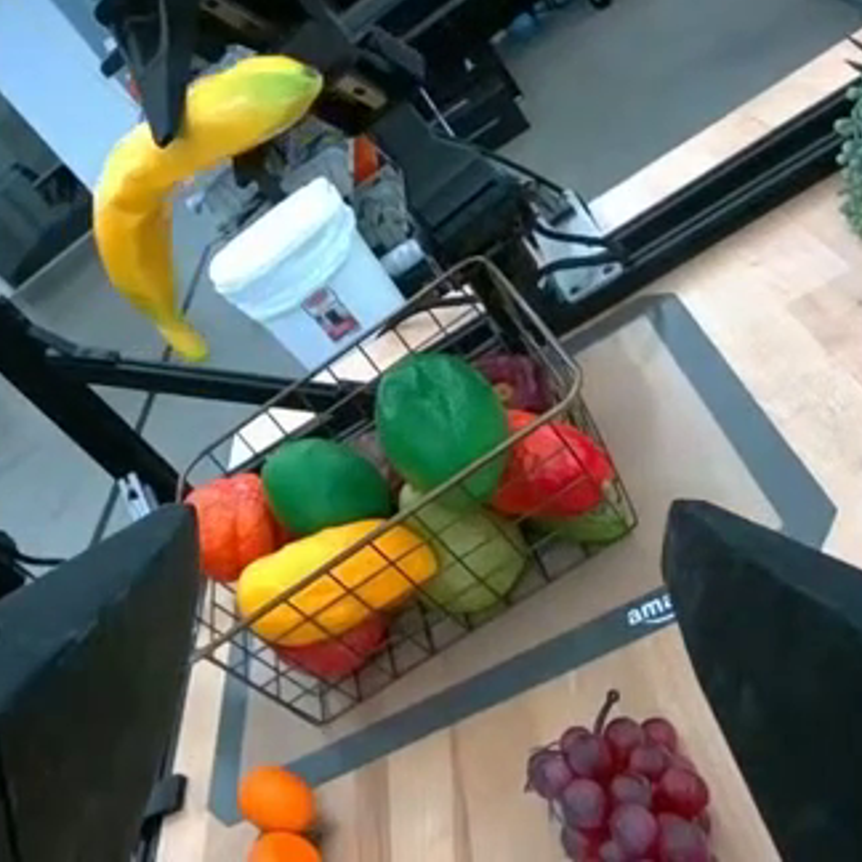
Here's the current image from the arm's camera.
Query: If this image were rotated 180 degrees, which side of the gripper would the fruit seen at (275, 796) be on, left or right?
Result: right
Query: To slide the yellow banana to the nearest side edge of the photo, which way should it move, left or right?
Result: left
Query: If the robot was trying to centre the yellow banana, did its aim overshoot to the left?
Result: no
